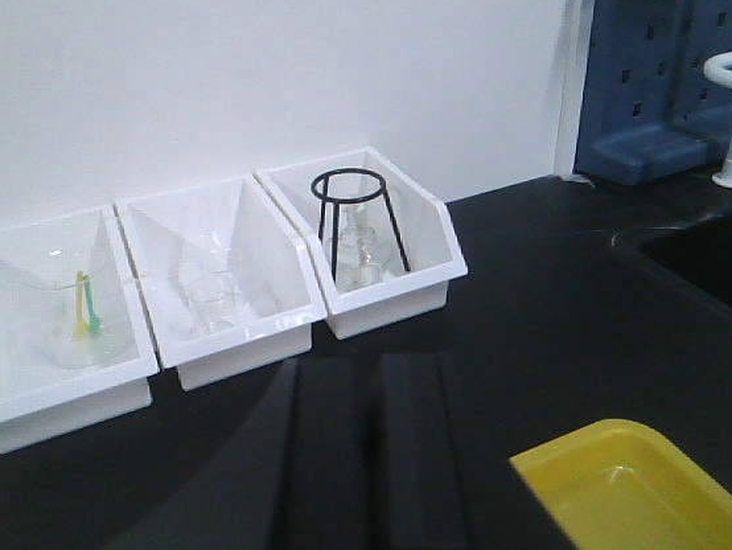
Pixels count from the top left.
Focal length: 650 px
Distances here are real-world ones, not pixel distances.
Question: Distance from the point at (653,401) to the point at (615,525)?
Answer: The distance is about 14.4 centimetres.

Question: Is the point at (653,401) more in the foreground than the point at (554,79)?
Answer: yes

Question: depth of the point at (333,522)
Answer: Around 8.0 centimetres.

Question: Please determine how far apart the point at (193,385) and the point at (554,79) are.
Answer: I get 63.5 centimetres.

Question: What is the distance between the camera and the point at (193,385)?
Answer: The point at (193,385) sits about 62.4 centimetres away.

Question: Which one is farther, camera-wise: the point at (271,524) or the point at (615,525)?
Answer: The farther one is the point at (615,525).

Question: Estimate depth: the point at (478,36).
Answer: Roughly 81.9 centimetres.

